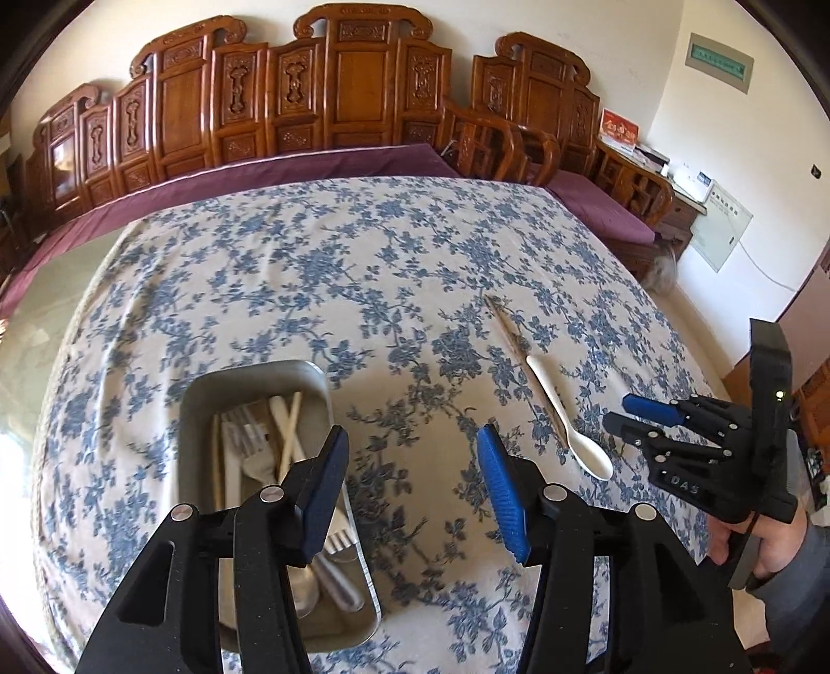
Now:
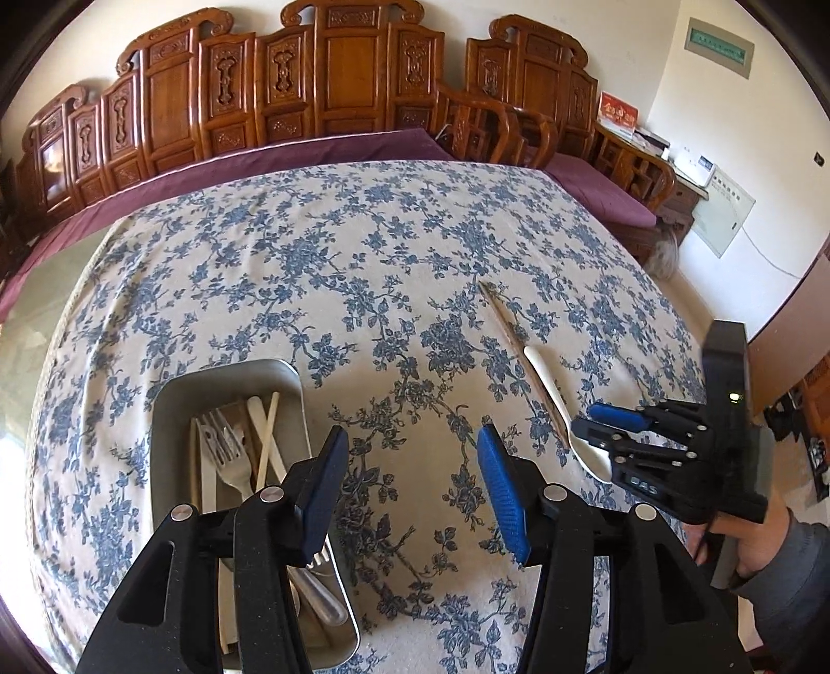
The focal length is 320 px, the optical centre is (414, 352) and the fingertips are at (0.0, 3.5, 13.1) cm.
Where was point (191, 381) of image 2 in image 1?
[213, 380]
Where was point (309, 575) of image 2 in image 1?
[328, 563]
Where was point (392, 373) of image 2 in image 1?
[406, 377]
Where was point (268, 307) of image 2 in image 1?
[287, 313]
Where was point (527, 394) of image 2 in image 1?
[529, 398]
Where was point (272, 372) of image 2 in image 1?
[296, 373]
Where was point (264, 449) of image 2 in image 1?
[286, 445]
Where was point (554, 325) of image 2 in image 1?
[554, 336]
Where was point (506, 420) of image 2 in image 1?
[510, 422]
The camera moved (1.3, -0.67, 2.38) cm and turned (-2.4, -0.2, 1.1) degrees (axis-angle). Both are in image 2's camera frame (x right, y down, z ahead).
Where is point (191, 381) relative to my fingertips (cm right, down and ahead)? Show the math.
In image 1: (213, 380)
Lens distortion: too large to triangulate
Depth by eye ≈ 19.8 cm
Right of the camera ≈ -16.8 cm
Down from the camera ≈ 2.2 cm
Offset = (right, down, depth) - fingertips = (-16.8, 2.2, 19.8) - (0.0, 3.5, 13.1) = (-16.8, -1.3, 6.7) cm
Between the fingers? no
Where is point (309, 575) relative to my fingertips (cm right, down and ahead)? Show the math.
In image 1: (328, 563)
Lens distortion: too large to triangulate
Depth by eye ≈ 16.9 cm
Right of the camera ≈ -7.1 cm
Down from the camera ≈ 15.1 cm
Offset = (right, down, depth) - fingertips = (-7.1, 15.1, 16.9) - (0.0, 3.5, 13.1) = (-7.1, 11.6, 3.8) cm
Between the fingers? no
